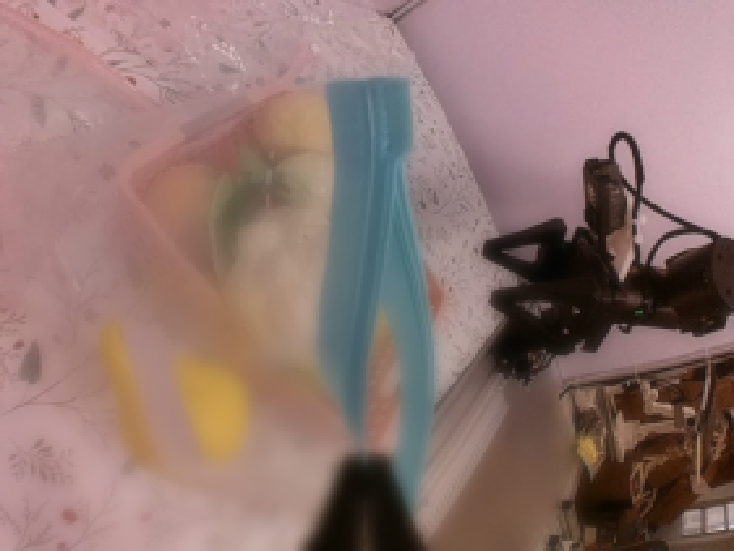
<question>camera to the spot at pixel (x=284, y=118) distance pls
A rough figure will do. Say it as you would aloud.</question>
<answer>thirty centimetres</answer>
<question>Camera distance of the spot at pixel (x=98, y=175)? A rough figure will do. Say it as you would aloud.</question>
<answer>twenty-seven centimetres</answer>
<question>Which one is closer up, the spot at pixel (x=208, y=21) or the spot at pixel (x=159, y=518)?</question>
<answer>the spot at pixel (x=159, y=518)</answer>
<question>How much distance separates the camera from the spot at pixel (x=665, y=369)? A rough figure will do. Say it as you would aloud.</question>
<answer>seventy-one centimetres</answer>
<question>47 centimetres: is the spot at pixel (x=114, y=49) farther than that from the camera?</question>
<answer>no</answer>
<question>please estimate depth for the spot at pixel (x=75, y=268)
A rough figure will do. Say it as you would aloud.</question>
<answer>twenty-four centimetres</answer>
